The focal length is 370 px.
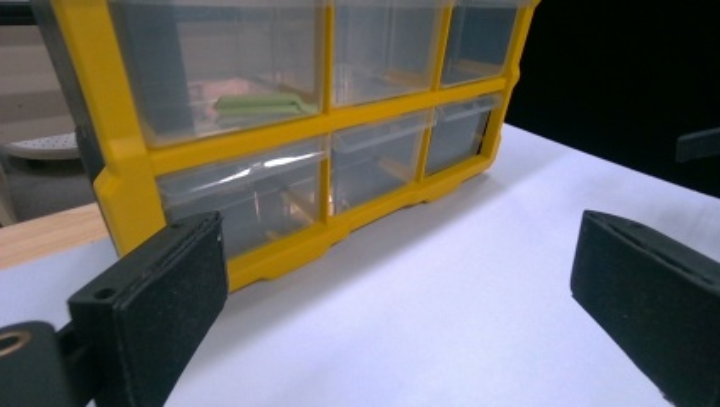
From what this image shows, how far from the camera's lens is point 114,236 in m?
0.19

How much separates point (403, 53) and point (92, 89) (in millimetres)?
211

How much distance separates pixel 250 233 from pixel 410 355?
0.459 ft

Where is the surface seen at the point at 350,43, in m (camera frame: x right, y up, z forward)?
(-0.007, 0.110, 0.251)

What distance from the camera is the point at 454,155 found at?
1.372 feet

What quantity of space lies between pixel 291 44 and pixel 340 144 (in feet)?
0.26

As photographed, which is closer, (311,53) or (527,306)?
(311,53)

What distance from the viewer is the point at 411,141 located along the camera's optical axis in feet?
1.14

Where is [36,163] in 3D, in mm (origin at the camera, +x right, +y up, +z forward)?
(-1392, 172, 1570)

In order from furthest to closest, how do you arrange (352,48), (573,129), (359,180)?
(573,129), (359,180), (352,48)

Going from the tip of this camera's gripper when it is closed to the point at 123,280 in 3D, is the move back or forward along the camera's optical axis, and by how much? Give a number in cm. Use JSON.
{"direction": "back", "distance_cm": 5.1}

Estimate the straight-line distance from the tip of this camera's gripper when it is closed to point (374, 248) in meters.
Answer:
0.22

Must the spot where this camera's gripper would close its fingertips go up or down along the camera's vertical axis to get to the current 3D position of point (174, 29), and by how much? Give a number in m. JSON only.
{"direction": "up", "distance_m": 0.090}

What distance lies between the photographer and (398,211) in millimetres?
381

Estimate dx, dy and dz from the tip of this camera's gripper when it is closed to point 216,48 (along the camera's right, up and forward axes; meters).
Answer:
(-0.085, 0.088, 0.077)

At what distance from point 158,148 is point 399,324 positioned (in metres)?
0.19

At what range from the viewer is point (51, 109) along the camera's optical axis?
1.06m

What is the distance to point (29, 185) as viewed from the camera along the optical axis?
4.742 feet

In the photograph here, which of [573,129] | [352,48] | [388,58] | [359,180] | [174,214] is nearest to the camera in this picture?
[174,214]

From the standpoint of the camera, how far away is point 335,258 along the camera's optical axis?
31.3cm

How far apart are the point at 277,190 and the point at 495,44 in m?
0.27

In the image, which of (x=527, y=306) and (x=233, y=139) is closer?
(x=233, y=139)

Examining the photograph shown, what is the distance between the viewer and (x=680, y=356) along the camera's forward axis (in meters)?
0.07

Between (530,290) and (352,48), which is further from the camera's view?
(530,290)

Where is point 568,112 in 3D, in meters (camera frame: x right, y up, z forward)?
(0.485, 0.213, 0.857)

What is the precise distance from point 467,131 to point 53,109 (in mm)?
1221

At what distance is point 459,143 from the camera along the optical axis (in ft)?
1.36
